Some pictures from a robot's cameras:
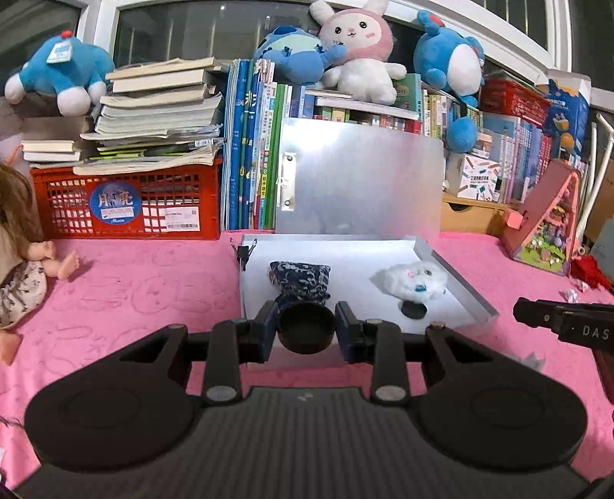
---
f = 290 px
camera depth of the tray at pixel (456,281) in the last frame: 37 cm.
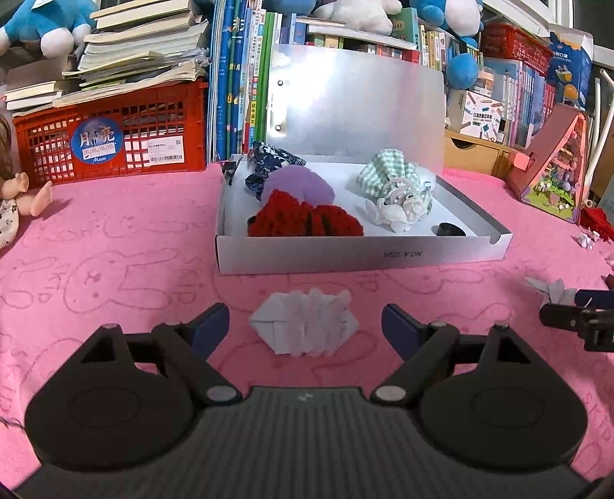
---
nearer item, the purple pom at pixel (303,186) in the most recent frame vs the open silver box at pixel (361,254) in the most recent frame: The open silver box.
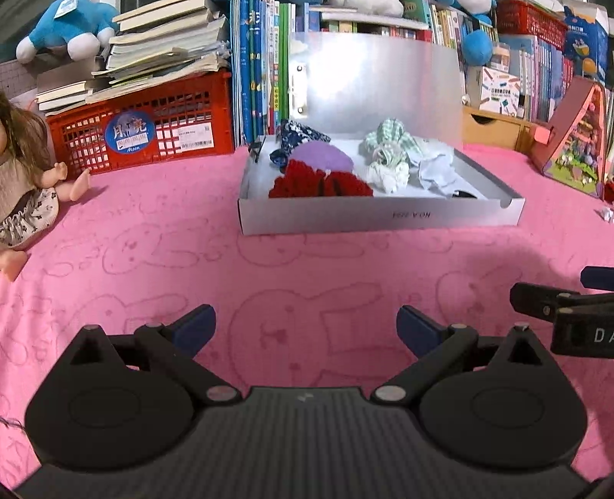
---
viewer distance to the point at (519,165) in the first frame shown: 59 cm.
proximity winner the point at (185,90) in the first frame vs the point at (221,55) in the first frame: The point at (185,90) in the first frame.
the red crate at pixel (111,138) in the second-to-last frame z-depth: 36 cm.
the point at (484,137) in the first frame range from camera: 53 cm.
